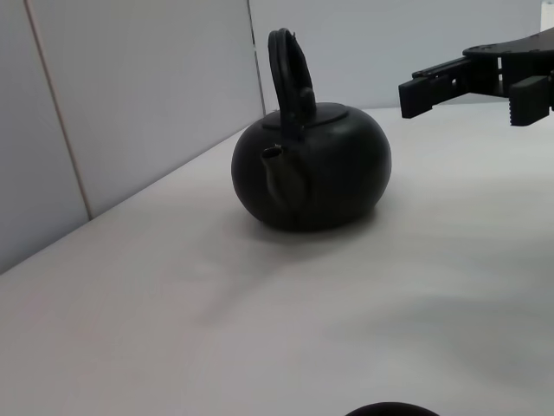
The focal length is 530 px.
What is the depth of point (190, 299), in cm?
36.1
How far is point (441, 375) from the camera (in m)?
0.258
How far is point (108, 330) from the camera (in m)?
0.342
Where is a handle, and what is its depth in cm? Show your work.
Location: (287, 60)
Opposite edges: (283, 28), (301, 131)
Apparent size = sqrt((301 - 283)^2 + (131 - 28)^2) = 105 px
Real size ≈ 8.0 cm
Depth = focal length * real size / apparent size = 530 * 8.0 / 105 = 40.4 cm
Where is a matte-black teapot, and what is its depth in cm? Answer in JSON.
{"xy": [310, 168], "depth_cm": 39.0}
